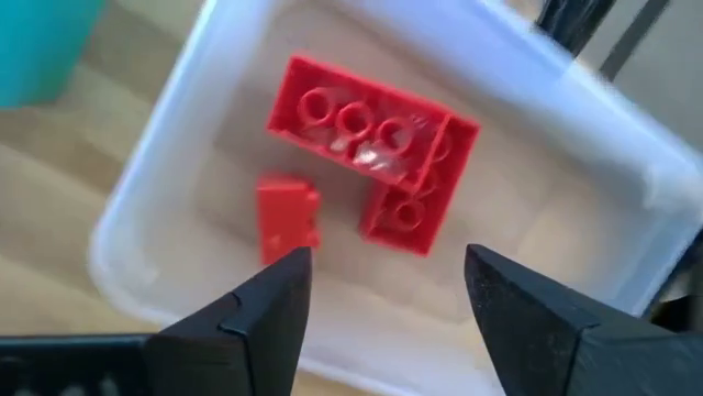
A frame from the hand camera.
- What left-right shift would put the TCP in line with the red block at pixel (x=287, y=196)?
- 0.038 m left.
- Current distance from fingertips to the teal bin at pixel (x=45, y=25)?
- 0.143 m.
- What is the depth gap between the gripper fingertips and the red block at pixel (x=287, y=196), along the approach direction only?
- 0.035 m.
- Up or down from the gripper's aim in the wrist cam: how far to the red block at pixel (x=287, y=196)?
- 0.008 m up.
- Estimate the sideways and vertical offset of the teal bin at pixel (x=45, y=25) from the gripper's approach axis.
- 0.119 m left and 0.069 m up.
